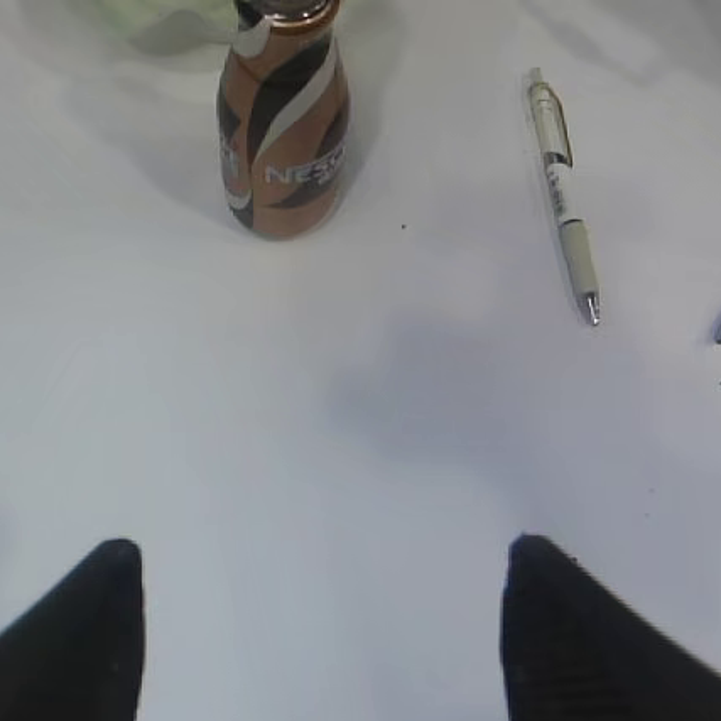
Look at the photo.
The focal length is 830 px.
fingertips → the white pen at pixel (549, 117) (cm):
38.0
required lateral move for the brown Nescafe coffee bottle:
left
gripper advance needed to reach the brown Nescafe coffee bottle (cm):
22.6
